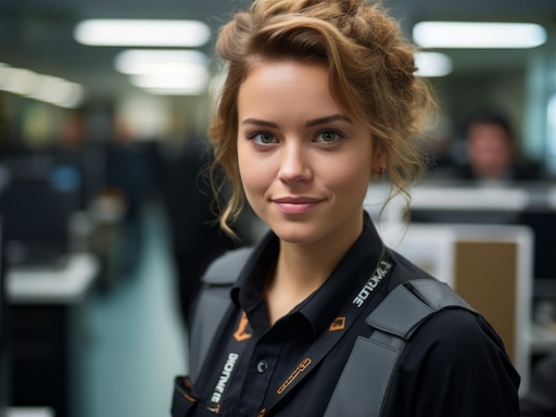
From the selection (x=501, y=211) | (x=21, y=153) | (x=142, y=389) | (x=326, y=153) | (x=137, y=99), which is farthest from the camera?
(x=137, y=99)

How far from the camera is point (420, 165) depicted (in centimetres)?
113

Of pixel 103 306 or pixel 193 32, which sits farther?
pixel 193 32

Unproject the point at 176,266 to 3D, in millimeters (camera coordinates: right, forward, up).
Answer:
(-543, 3529, -311)

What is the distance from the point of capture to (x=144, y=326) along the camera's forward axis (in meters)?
5.12

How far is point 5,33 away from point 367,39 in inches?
297

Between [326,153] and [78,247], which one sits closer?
[326,153]

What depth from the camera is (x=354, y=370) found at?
0.93 meters

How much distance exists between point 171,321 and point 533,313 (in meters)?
3.10

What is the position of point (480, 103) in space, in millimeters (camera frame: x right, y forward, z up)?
(4708, 15390, 2436)

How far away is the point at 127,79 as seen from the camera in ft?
49.9

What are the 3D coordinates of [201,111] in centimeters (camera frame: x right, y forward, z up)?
(-24, 208, 31)

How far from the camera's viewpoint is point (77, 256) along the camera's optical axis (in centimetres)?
418

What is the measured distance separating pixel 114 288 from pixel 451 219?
4.50m

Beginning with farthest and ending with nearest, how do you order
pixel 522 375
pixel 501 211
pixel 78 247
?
pixel 78 247
pixel 501 211
pixel 522 375

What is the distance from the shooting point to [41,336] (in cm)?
315

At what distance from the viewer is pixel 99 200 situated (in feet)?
22.9

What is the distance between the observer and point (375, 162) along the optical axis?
1.06 meters

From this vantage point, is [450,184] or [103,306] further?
[103,306]

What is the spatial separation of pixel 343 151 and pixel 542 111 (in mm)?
11226

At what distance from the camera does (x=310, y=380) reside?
98 centimetres

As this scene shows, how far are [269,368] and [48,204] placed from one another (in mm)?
3065

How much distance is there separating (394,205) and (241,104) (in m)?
1.53
